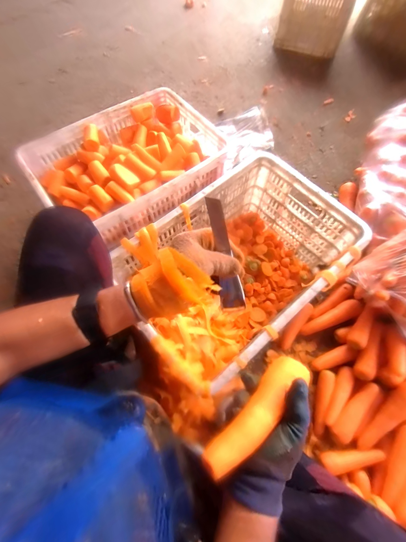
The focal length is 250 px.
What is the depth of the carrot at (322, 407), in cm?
67.2
